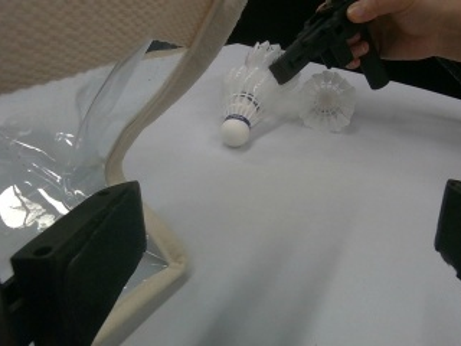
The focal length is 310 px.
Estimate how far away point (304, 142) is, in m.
0.316
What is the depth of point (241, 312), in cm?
15.1
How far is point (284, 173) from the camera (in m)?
0.261
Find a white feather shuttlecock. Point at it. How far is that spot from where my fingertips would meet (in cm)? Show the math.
Where the fingertips would meet: pixel (284, 194), depth ≈ 11.4 cm
White feather shuttlecock: pixel (326, 92), depth ≈ 34.1 cm
Forward = object depth - fingertip depth = 34.1 - 11.4 = 22.7 cm
Right of the fingertips ≈ 6.5 cm
Down from the fingertips ≈ -9.5 cm
Total distance = √(forward² + right² + down²) = √(22.7² + 6.5² + (-9.5)²) = 25.5 cm
